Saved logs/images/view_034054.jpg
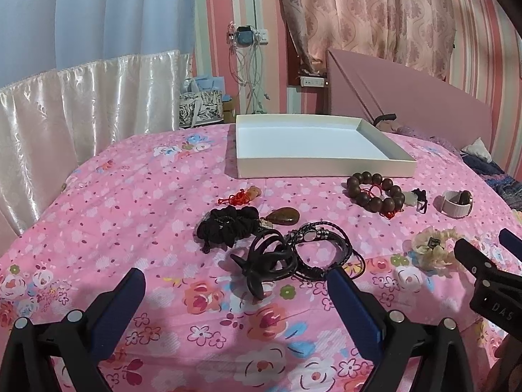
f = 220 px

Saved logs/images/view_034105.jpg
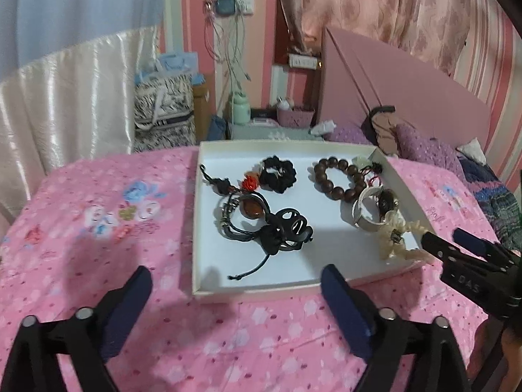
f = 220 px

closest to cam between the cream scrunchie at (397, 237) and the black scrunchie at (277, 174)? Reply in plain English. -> The cream scrunchie is nearer.
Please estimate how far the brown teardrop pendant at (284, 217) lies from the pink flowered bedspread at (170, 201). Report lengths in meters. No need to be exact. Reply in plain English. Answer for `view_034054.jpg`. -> They're about 0.15 m apart.
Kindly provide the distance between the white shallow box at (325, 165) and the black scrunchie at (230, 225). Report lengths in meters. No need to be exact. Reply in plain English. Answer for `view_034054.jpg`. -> Best guess: 0.18 m.
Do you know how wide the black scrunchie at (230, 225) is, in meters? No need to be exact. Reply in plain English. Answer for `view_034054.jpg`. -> Best guess: 0.07 m.
